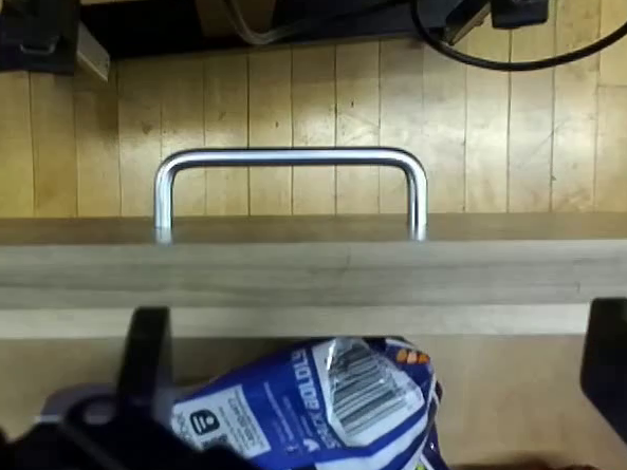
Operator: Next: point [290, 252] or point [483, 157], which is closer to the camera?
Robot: Point [290, 252].
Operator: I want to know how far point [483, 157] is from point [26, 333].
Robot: 35.6 inches.
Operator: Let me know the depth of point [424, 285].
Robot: 9.7 inches.
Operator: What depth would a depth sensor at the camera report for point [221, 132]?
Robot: 40.6 inches.
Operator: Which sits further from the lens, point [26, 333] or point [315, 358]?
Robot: Point [315, 358].
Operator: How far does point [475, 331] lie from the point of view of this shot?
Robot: 10.2 inches.
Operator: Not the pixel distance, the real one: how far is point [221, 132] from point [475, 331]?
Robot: 32.0 inches.
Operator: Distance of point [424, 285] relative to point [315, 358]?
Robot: 2.2 inches.
